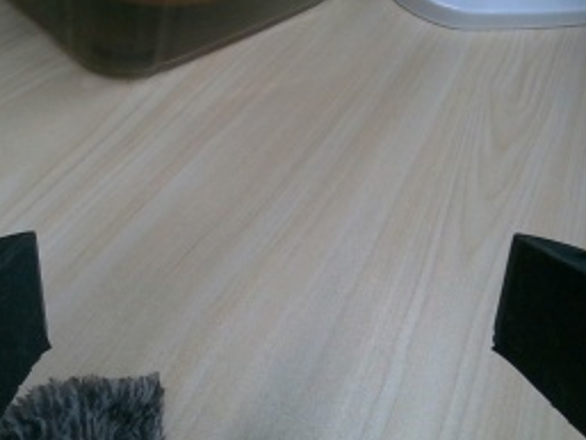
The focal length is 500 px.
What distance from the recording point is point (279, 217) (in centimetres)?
20.0

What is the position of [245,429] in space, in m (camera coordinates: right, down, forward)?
(-0.015, 0.062, 0.146)

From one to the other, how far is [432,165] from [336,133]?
0.049 meters

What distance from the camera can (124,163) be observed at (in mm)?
192

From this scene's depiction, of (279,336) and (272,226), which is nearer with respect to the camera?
(279,336)

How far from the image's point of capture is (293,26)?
0.948ft

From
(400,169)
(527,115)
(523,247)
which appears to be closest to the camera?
(523,247)

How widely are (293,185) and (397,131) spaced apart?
0.248ft

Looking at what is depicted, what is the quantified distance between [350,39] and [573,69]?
16.4cm

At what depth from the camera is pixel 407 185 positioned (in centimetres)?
23.5

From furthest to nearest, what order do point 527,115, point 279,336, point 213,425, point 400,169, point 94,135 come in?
point 527,115, point 400,169, point 94,135, point 279,336, point 213,425

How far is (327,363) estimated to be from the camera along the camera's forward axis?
0.168 metres

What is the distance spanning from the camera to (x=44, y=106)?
0.196m

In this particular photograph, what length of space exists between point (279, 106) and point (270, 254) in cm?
8.7

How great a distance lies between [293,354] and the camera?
166mm

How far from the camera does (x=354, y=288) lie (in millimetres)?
191

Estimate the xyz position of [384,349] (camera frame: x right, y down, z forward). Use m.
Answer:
(0.031, 0.045, 0.179)

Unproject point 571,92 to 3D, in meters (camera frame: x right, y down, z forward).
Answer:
(0.173, -0.080, 0.336)

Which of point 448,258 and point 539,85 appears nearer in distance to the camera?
point 448,258

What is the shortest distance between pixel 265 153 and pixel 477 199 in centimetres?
10.2

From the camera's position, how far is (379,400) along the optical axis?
16.7 cm

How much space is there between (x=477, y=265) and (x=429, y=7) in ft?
0.646

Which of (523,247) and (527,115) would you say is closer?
(523,247)
